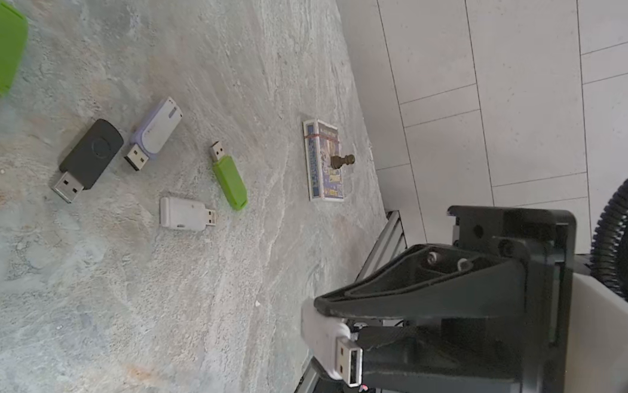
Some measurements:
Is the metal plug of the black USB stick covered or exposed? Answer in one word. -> Exposed
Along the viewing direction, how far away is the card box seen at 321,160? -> 0.46m
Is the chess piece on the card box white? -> No, the chess piece on the card box is dark brown or black.
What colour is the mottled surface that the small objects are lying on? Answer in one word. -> Grey
